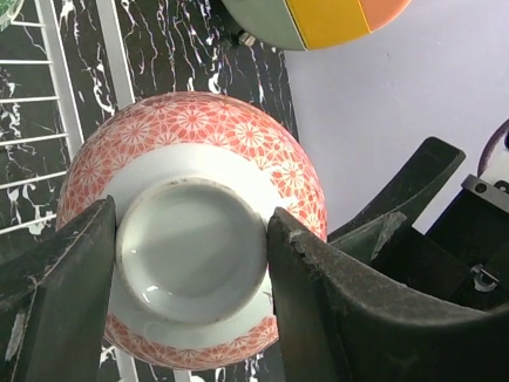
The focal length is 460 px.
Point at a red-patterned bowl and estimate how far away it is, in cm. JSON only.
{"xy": [196, 166], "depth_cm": 14.8}
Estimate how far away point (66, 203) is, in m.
0.166
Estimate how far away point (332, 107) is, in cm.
79.2
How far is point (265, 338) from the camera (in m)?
0.161
